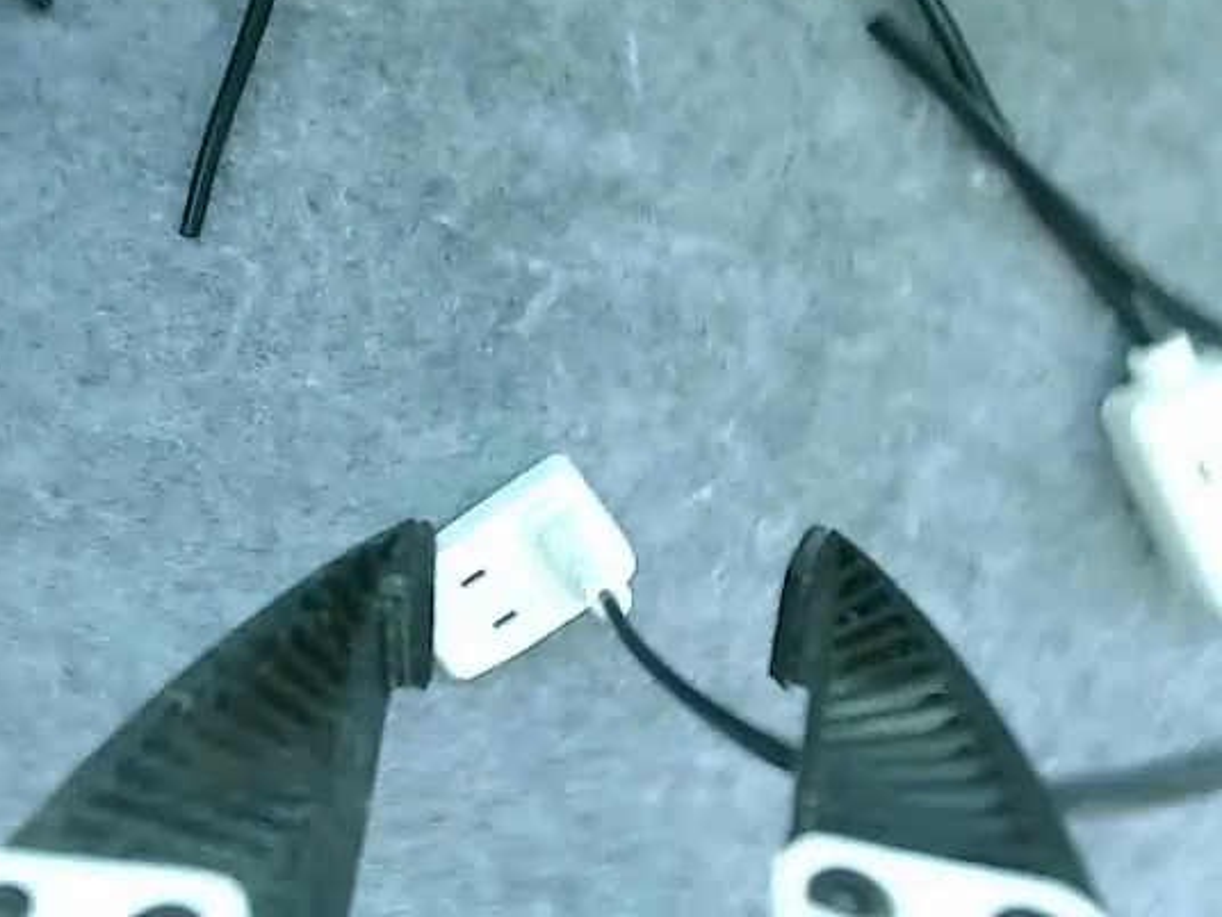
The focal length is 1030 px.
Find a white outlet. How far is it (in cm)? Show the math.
Pixel: (518, 587)
Edges: (485, 498), (548, 635)
Span in the image = √((548 - 485)² + (635 - 498)²) = 151 px
Actual span ≈ 3.3 cm
Depth = focal length × actual span / span in the image = 1030 × 3.3 / 151 = 22.5 cm
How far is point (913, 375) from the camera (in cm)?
22.4
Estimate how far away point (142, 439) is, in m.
0.241
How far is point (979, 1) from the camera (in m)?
0.208
